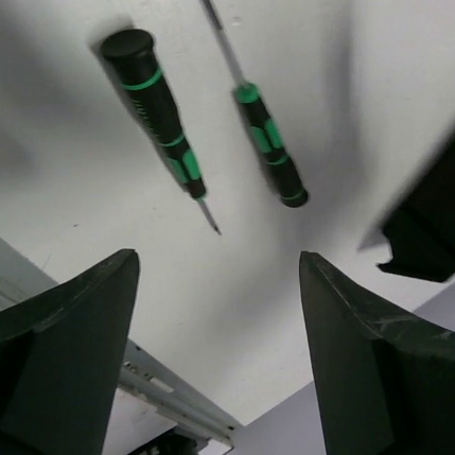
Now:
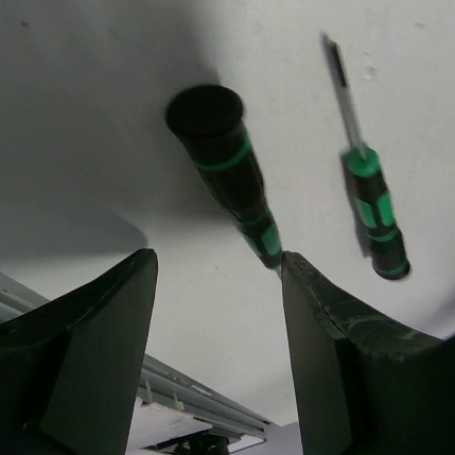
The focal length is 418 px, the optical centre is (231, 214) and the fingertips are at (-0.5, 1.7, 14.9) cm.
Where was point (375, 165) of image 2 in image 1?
[256, 94]
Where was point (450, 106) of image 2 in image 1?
[299, 46]
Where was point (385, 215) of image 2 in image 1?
[274, 138]
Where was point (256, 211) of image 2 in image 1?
[174, 133]
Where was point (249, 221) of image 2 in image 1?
[170, 142]
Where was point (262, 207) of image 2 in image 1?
[179, 130]
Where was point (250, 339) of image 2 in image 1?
[197, 297]
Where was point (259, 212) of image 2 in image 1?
[177, 134]
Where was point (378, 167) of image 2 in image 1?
[258, 95]
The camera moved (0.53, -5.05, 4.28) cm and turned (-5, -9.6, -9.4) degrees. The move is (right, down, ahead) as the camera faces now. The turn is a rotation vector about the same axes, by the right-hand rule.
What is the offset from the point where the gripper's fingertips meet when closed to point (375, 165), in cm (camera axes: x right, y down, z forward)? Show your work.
Match in image 1: (256, 94)
Lens distortion: small
With the camera's turn undone = (256, 94) rotated by (5, 9.6, 9.4) degrees = (353, 61)
Shift in y = 61 − 165 = -104 px
Pixels from centre = 61 − 214 = -153 px
Depth = (focal length × move down − pixels from centre × move ahead) / shift = (418 × (-5.05) − (-153) × 4.28) / (-104) = (-2110.9 − (-654.84)) / (-104) = -1456.06 / (-104) = 14.0 cm
Right of the camera = (x − centre x) × depth / focal length = (375 − 231) × 14.0 / 418 = 4.8 cm
Down from the camera = (y − centre y) × depth / focal length = (165 − 214) × 14.0 / 418 = -1.6 cm
From the fingertips = (right, down, depth) − fingertips = (4.8, -1.6, 14.0) − (-0.5, 1.7, 14.9) = (5.3, -3.3, -0.9) cm
If I closed now, would that point be between the fingertips? no
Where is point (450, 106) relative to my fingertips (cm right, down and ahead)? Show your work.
Match in image 1: (299, 46)
Lens distortion: small
With the camera's turn undone = (299, 46) rotated by (5, 9.6, 9.4) degrees = (411, 13)
Shift in y = 13 − 106 = -93 px
Pixels from centre = 13 − 214 = -201 px
Depth = (focal length × move down − pixels from centre × move ahead) / shift = (418 × (-5.05) − (-201) × 4.28) / (-93) = (-2110.9 − (-860.28)) / (-93) = -1250.62 / (-93) = 13.4 cm
Right of the camera = (x − centre x) × depth / focal length = (450 − 231) × 13.4 / 418 = 7.0 cm
Down from the camera = (y − centre y) × depth / focal length = (106 − 214) × 13.4 / 418 = -3.5 cm
From the fingertips = (right, down, depth) − fingertips = (7.0, -3.5, 13.4) − (-0.5, 1.7, 14.9) = (7.5, -5.2, -1.5) cm
If I closed now, would that point be between the fingertips? no
